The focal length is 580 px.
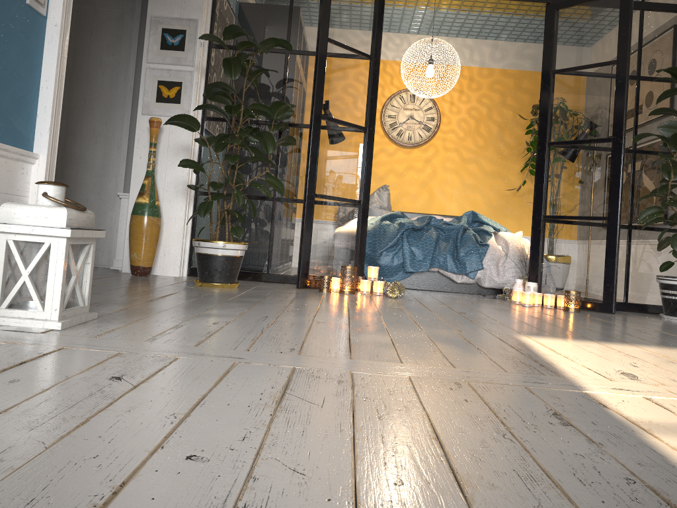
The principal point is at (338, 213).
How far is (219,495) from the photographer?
30.9 inches

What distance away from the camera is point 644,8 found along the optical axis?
14.8 ft

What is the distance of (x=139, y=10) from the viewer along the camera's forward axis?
470cm

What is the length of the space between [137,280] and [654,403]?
3.06 metres

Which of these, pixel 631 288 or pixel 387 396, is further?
pixel 631 288

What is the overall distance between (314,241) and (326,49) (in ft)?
4.42

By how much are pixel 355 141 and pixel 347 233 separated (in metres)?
0.69

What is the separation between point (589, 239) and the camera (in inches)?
163

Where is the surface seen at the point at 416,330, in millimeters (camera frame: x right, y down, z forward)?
(332, 497, 2500)

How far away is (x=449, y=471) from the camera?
0.94m

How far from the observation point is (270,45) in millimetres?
3984

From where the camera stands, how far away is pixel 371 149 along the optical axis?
4.47 m

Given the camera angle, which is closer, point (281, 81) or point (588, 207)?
point (588, 207)

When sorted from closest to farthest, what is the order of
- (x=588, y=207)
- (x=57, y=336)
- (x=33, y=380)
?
1. (x=33, y=380)
2. (x=57, y=336)
3. (x=588, y=207)

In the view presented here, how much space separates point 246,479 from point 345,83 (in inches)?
145

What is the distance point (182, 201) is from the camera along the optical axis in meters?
4.33

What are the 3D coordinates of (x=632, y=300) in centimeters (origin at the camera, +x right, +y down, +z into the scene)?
(222, 65, 441)

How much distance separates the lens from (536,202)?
14.6 ft

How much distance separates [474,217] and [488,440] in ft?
14.6

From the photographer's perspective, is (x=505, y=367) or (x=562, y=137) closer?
(x=505, y=367)

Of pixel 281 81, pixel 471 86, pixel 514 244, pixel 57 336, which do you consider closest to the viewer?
pixel 57 336

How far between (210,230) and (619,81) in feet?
9.82

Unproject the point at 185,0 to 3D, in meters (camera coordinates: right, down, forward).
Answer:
(-1.15, -1.61, 4.41)
